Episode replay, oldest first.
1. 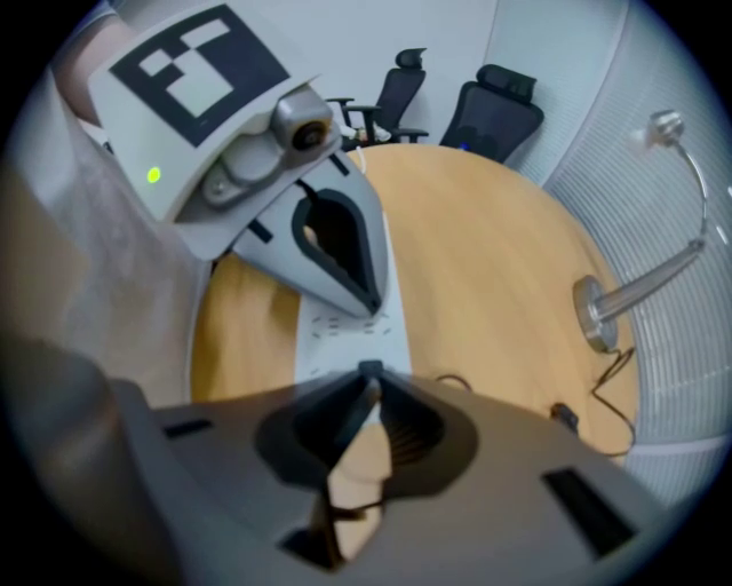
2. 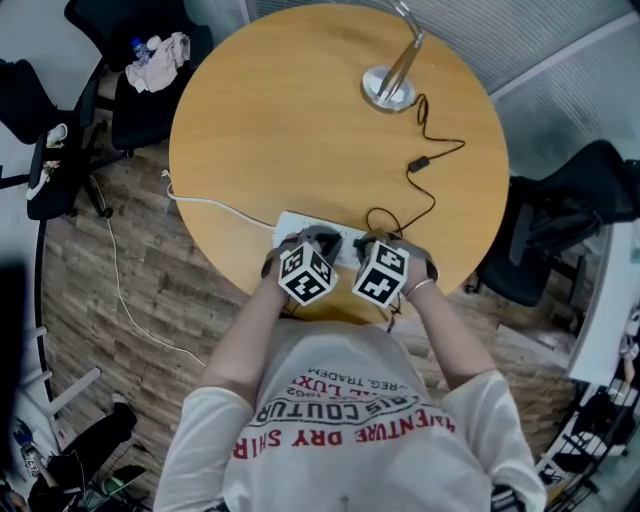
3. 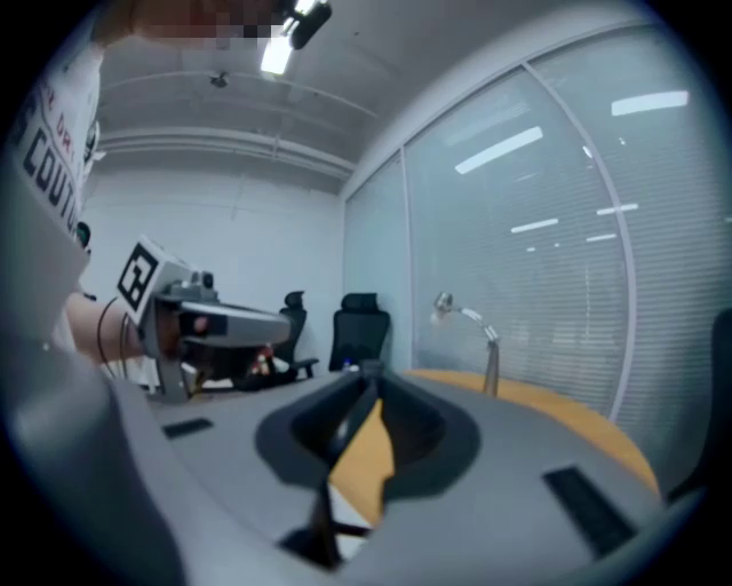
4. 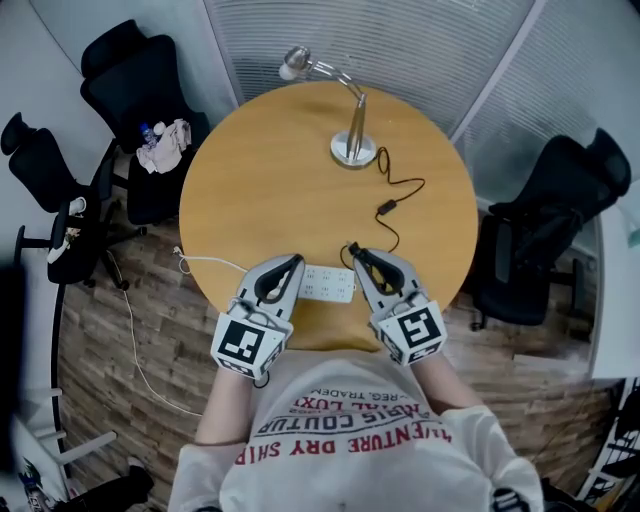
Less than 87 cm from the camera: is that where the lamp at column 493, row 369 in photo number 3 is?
Yes.
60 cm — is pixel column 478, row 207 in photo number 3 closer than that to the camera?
No.
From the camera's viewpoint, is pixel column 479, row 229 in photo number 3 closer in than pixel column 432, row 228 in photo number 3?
Yes.
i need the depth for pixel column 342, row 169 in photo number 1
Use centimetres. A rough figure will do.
11
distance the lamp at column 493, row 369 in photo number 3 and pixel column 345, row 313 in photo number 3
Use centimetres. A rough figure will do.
121
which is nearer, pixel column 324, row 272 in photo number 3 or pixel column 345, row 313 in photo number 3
pixel column 345, row 313 in photo number 3
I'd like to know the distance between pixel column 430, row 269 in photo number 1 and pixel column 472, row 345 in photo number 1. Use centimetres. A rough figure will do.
10
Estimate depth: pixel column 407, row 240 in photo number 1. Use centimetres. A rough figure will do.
22
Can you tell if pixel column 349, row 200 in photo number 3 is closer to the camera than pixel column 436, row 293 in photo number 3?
No.
